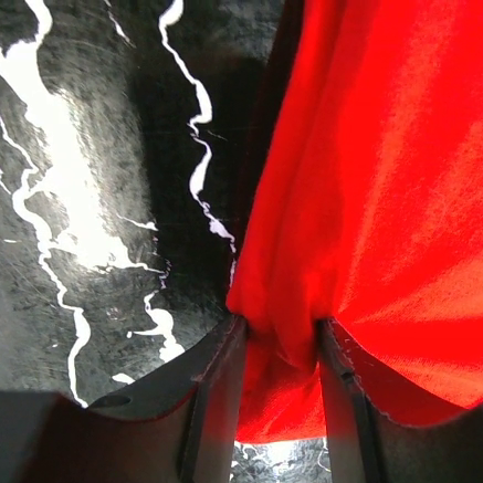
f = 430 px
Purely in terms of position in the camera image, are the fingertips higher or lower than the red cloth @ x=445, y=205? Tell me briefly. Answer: The fingertips are lower in the camera image.
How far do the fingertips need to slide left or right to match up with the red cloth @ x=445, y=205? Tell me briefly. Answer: Roughly 0.052 metres right.
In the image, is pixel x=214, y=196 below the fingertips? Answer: No.
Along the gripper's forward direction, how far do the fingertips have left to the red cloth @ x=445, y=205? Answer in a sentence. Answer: I'd say 0.021 metres.
